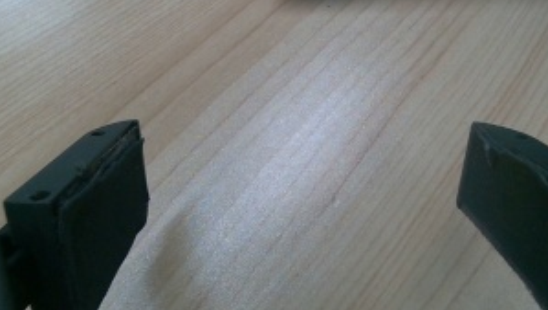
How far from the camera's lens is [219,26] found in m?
0.16

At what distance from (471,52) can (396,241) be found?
8.5 cm

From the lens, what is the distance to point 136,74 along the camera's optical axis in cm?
14.7

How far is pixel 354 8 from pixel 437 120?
0.195 feet

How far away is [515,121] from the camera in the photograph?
0.461 feet

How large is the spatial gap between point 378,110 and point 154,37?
0.09 metres

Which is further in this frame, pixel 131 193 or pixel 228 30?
pixel 228 30

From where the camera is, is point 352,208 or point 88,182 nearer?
point 88,182

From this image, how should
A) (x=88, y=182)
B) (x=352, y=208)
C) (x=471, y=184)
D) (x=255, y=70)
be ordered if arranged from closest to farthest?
(x=88, y=182), (x=471, y=184), (x=352, y=208), (x=255, y=70)

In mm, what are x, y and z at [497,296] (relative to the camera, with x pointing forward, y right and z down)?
(114, 65, 41)

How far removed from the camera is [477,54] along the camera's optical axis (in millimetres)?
154

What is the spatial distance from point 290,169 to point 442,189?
50 millimetres

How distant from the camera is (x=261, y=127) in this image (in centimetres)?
13.8

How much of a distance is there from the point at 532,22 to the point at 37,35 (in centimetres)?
20.0

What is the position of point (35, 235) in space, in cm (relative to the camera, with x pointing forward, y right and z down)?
(6.6, -3.9, 1.3)

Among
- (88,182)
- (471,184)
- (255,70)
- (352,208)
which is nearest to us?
(88,182)

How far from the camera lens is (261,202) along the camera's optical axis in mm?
126

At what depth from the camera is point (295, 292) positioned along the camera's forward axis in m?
0.11

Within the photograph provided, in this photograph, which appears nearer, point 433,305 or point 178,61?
point 433,305

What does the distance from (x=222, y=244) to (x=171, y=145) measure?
3.8 centimetres

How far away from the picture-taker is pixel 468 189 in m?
0.10

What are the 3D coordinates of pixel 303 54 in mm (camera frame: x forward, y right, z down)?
(153, 11, -39)

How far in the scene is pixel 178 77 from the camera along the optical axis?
147mm
